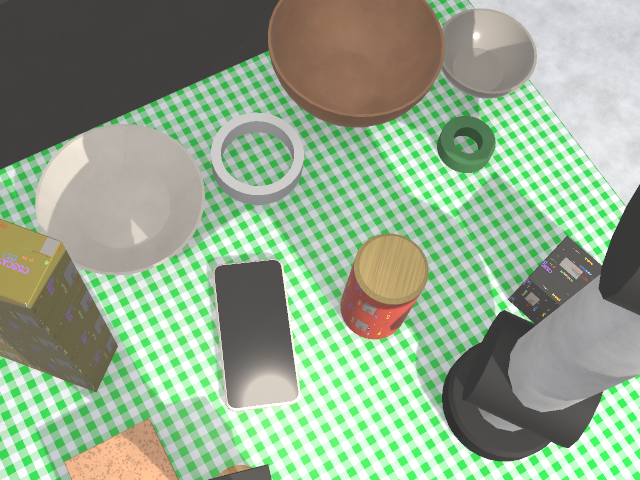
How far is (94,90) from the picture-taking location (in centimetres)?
137.0

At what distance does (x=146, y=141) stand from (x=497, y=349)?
42.3cm

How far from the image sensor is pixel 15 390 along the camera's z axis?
784 mm

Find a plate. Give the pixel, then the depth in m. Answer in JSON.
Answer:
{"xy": [121, 198], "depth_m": 0.861}

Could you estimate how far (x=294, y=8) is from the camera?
2.981ft

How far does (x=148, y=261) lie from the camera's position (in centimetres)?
82.1

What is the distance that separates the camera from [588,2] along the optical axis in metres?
2.07

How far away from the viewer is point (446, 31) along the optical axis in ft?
3.08

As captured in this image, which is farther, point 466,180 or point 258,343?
point 466,180

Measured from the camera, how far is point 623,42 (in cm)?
203.3

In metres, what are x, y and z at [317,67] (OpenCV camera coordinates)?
(-0.003, -0.193, 0.940)

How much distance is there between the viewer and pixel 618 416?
2.698ft

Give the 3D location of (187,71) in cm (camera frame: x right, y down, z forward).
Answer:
(-23.2, -29.5, 146.8)

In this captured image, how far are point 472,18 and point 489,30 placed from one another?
0.03 metres

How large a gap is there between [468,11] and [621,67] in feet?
3.98

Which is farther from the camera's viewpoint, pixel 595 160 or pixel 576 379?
pixel 595 160

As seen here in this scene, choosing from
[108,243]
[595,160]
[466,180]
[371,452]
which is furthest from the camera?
[595,160]

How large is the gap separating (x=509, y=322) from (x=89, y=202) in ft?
1.43
